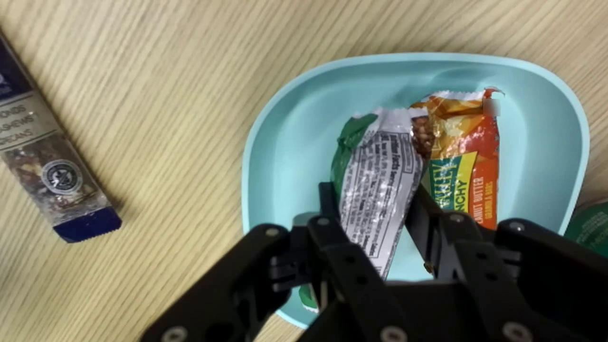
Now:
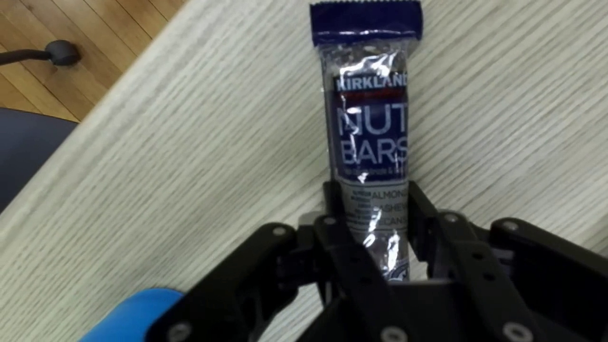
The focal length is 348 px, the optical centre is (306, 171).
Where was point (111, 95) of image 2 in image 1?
out of view
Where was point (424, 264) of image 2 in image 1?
on the gripper
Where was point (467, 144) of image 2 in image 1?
[101, 25]
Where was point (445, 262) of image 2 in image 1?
on the gripper
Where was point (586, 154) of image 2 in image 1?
[208, 17]
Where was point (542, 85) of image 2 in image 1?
out of view
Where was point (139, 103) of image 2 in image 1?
out of view
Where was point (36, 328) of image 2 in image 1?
out of view
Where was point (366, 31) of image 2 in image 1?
out of view
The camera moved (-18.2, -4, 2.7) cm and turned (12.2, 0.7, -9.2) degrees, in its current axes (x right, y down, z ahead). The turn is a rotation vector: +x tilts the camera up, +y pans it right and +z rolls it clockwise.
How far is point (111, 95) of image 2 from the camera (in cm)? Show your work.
Match in image 1: out of view, so can't triangulate
Estimated depth ~ 17.6 cm
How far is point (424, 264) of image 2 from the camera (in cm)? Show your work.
Match in image 1: it moves with the camera, so can't triangulate
Estimated depth ~ 11.1 cm
